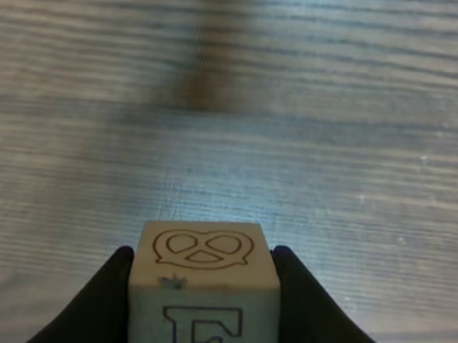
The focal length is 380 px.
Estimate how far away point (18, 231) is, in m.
0.178
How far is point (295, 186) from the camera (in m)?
0.158
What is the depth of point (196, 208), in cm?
16.6
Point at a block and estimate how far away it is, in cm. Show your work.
Position in the image: (203, 286)
Endpoints: (129, 282), (278, 282)
Size in pixels = 278 - 129 = 149 px
Physical size ≈ 3.0 cm
Distance from the camera = focal length × physical size / size in pixels = 380 × 3.0 / 149 = 7.7 cm
